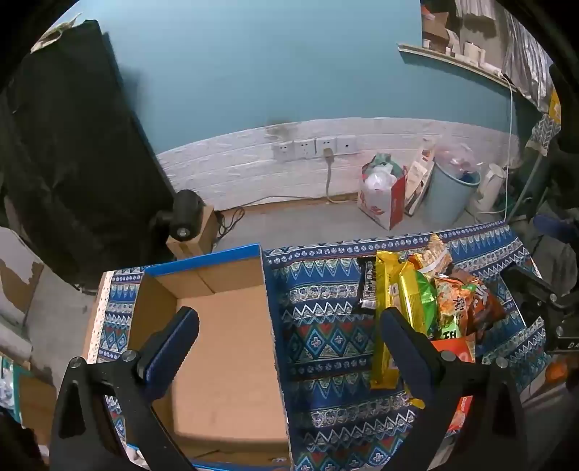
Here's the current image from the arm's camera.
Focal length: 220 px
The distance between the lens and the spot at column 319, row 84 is 62.8 centimetres.
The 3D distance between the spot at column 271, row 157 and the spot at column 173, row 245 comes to 55.9 centimetres.
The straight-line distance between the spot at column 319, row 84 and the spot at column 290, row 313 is 73.6 centimetres.
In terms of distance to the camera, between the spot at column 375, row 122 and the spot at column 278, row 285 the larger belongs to the spot at column 375, row 122.
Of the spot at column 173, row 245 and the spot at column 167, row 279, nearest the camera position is the spot at column 167, row 279.
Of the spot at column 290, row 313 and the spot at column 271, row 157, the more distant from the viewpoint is the spot at column 271, row 157.
